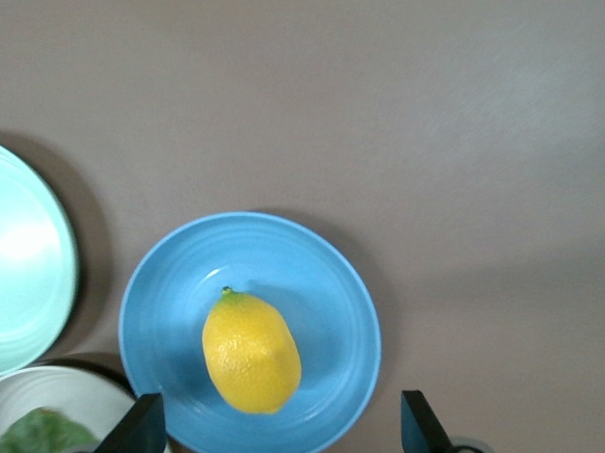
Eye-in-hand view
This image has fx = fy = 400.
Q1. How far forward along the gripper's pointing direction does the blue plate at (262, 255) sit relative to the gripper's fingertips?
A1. About 144 mm.

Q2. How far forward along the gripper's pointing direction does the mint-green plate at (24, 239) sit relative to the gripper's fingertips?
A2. About 166 mm.

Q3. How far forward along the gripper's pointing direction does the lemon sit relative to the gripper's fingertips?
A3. About 96 mm.

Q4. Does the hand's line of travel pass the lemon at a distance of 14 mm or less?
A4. No.

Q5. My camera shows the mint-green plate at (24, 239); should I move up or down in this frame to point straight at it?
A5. Up.

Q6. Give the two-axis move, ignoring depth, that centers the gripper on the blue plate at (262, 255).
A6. 24 mm to the left and 40 mm up.

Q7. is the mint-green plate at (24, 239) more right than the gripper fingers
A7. No.

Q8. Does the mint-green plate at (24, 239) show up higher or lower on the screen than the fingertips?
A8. Higher.

